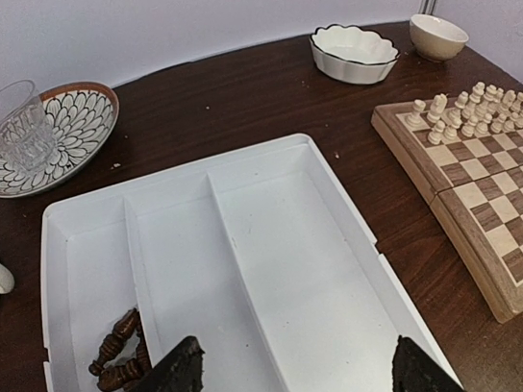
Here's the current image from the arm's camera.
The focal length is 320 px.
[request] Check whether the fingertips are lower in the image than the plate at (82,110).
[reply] Yes.
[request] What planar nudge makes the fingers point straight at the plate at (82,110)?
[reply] Left: 29.7 centimetres; up: 3.2 centimetres.
